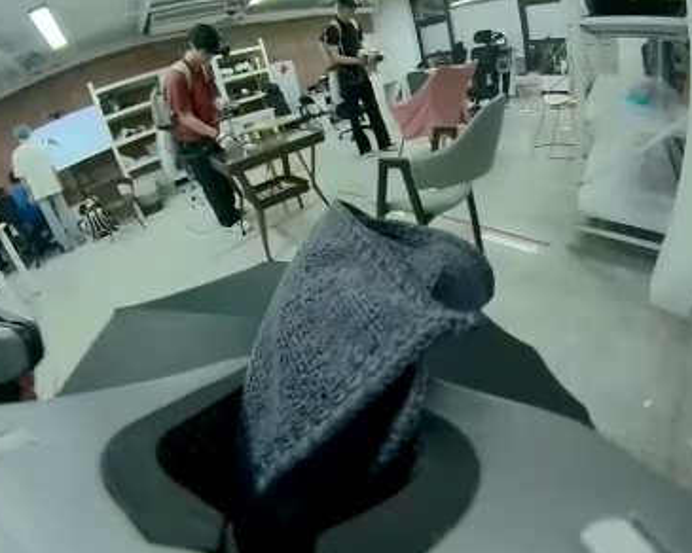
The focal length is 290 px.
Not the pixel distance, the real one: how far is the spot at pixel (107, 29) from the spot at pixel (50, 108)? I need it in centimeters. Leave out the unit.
160.1
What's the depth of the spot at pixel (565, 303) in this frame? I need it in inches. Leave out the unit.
42.1
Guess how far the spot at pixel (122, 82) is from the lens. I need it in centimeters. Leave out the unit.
283.9
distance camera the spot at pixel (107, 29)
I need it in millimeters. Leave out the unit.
2429
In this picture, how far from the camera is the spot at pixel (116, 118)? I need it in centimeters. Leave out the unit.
314.0
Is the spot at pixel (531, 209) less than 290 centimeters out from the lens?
Yes
